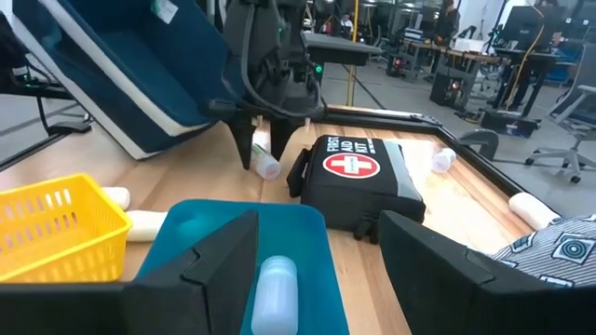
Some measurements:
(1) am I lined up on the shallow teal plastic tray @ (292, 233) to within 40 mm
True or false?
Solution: False.
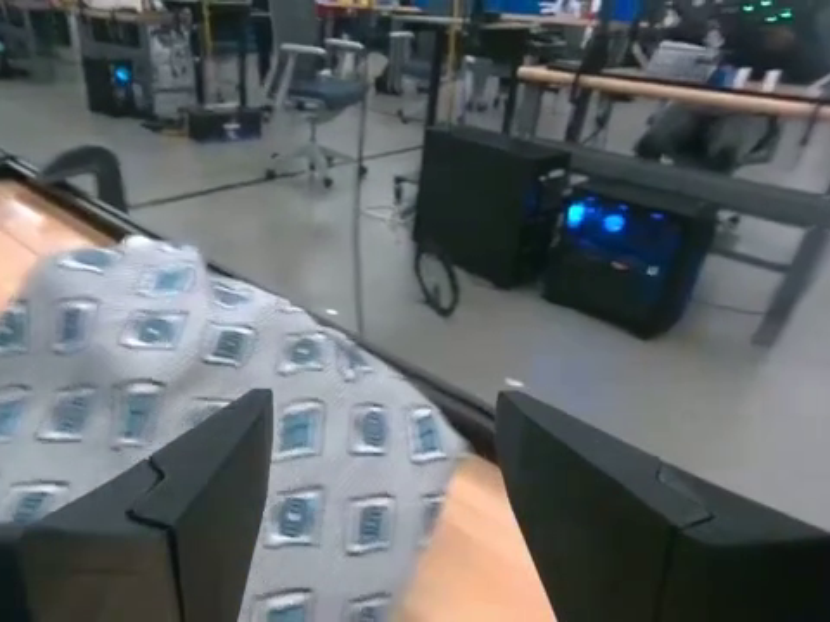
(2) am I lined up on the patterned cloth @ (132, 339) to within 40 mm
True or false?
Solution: False.
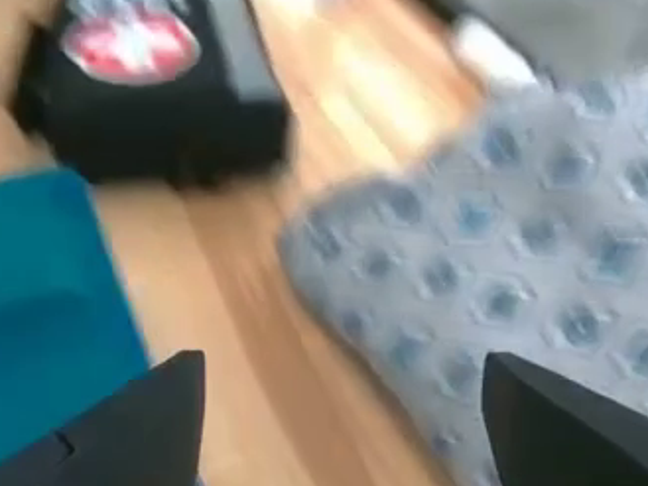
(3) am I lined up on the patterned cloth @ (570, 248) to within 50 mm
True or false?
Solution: False.
